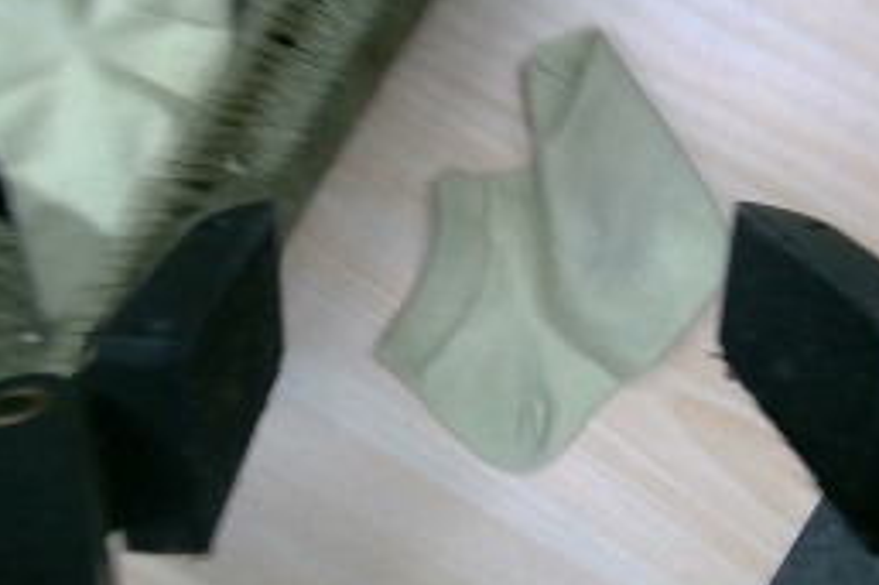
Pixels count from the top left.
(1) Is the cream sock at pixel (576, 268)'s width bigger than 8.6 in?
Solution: No.
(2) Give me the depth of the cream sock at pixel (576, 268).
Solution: I'd estimate 0.244 m.
